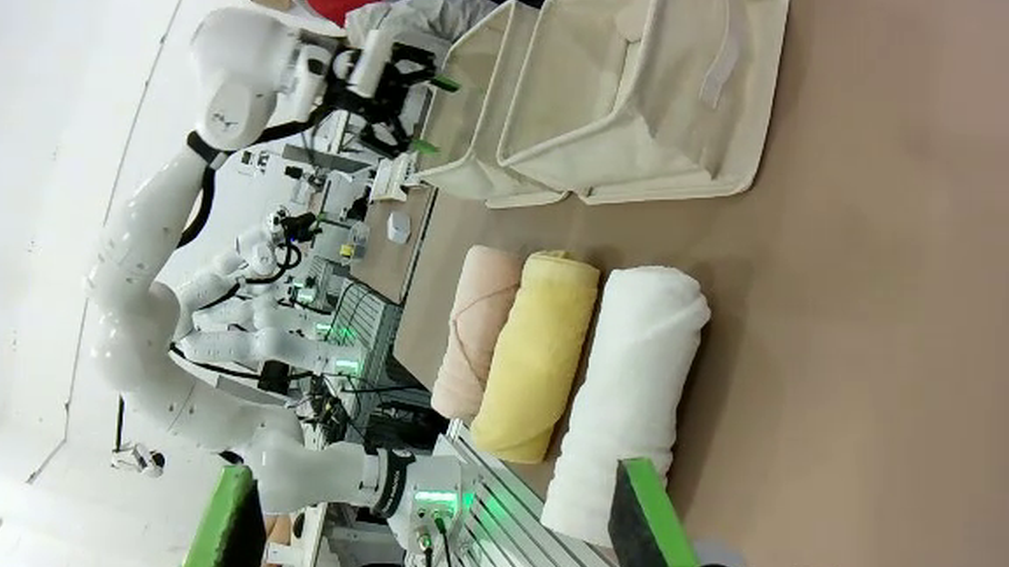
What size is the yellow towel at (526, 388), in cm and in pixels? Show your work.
Physical span ≈ 21.3 cm
Edges: (505, 460), (567, 255)
Apparent span = √((567 − 505)² + (460 − 255)²) = 214 px
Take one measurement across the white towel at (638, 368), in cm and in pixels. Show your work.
Physical span ≈ 20.9 cm
Edges: (591, 541), (667, 268)
Apparent span = √((667 − 591)² + (541 − 268)²) = 283 px
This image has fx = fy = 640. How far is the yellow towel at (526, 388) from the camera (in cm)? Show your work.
Distance from the camera = focal length × physical span ÷ apparent span = 640 × 21.3 ÷ 214 = 63.7 cm
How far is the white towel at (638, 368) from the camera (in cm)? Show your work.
Distance from the camera = focal length × physical span ÷ apparent span = 640 × 20.9 ÷ 283 = 47.3 cm
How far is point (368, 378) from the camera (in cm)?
215.5
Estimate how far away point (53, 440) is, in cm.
443.2
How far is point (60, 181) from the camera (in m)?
4.05
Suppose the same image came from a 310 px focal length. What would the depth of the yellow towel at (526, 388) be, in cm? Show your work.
Distance from the camera = focal length × physical span ÷ apparent span = 310 × 21.3 ÷ 214 = 30.9 cm
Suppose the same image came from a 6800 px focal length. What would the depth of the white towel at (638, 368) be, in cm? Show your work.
Distance from the camera = focal length × physical span ÷ apparent span = 6800 × 20.9 ÷ 283 = 502.2 cm
